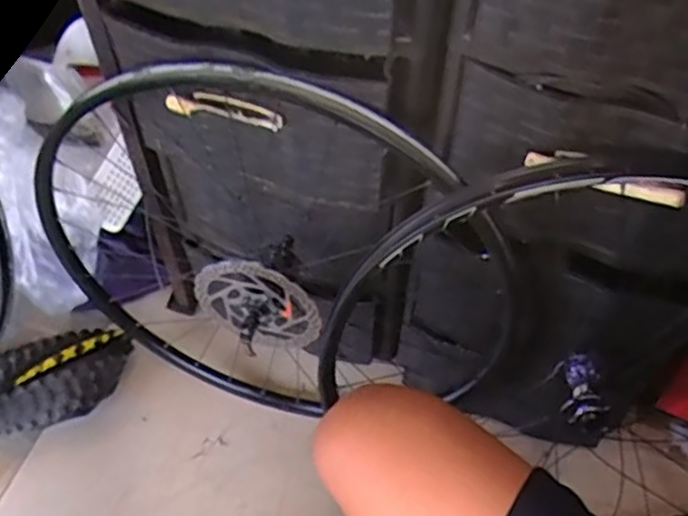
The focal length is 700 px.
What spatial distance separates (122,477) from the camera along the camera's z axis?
1.009 meters

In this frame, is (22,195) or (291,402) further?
(291,402)

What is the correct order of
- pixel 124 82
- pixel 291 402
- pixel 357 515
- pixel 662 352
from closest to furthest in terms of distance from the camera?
pixel 357 515, pixel 124 82, pixel 662 352, pixel 291 402

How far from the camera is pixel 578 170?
0.615 meters

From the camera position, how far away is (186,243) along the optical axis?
1.036m

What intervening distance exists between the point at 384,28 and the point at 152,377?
0.698m

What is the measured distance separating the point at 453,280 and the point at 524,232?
0.090 metres

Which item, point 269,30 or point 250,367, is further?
point 250,367

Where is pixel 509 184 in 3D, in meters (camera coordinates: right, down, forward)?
(0.147, -0.066, 0.626)

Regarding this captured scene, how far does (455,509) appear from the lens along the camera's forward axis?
455mm

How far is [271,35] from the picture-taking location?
0.629 m

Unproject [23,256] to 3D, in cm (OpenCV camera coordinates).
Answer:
(-42.8, -0.2, 94.2)

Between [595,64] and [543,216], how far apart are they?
192 mm

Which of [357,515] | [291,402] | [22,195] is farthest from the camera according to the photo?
[291,402]

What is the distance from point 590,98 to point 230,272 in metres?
0.424

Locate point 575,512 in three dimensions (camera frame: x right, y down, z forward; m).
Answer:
(0.156, 0.172, 0.475)

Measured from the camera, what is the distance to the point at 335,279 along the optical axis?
0.934 m

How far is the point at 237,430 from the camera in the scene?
106.1 centimetres

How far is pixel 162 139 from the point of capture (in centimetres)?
79.1

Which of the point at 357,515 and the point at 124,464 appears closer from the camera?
the point at 357,515

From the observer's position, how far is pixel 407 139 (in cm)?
63.8

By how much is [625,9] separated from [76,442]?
0.909m

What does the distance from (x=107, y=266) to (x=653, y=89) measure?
2.744 feet
